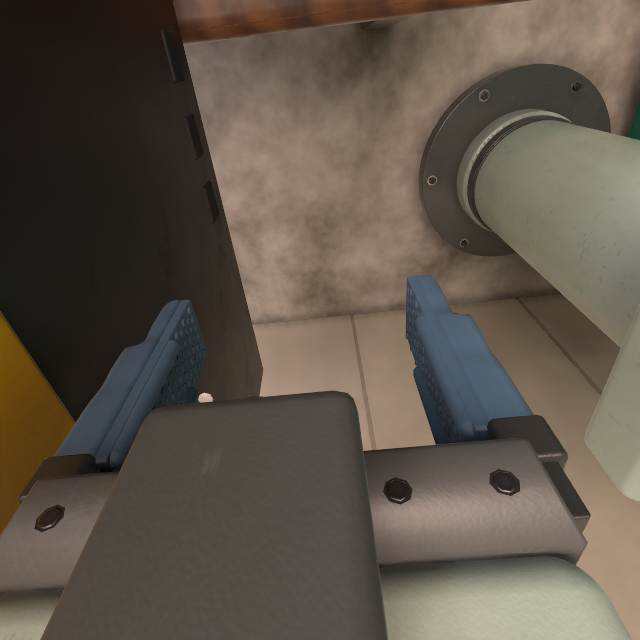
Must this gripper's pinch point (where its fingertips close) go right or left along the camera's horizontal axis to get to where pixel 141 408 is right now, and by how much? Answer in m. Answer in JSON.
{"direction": "left", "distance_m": 0.041}

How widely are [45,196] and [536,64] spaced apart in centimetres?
110.0

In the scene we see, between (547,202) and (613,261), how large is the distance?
19.5 cm

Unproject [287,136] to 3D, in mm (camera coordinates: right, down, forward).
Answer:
(-84, -474, 996)

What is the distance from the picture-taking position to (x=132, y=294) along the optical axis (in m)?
0.180

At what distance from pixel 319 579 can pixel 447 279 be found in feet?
4.205

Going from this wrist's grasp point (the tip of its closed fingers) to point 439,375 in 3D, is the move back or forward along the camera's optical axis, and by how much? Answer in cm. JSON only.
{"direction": "back", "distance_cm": 5.5}

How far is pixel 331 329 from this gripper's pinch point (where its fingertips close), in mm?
1083

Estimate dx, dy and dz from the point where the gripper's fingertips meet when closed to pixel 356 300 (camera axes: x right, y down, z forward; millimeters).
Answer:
(128, -63, 1118)

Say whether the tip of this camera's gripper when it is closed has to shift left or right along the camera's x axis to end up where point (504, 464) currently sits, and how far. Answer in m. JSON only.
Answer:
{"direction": "right", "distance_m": 0.040}

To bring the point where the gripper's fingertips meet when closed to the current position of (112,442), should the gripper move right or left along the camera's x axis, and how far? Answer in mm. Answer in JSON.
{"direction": "left", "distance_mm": 43}

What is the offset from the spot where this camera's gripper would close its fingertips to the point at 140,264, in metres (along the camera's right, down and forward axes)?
(-0.081, -0.026, 0.032)

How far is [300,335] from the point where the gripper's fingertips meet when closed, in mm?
1074

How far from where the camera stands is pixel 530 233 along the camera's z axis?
707 millimetres

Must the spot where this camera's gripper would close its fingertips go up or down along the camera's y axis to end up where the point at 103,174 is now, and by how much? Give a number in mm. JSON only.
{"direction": "up", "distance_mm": 61}

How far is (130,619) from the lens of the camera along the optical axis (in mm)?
34

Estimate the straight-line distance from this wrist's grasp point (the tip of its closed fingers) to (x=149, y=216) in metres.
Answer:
0.110

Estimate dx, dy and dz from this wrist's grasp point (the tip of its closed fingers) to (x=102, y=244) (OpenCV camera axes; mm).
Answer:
(-83, -30, 2)

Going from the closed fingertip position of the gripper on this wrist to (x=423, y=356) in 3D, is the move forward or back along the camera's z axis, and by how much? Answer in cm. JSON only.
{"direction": "back", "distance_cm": 2.6}

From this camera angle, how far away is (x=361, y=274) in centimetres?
122.3
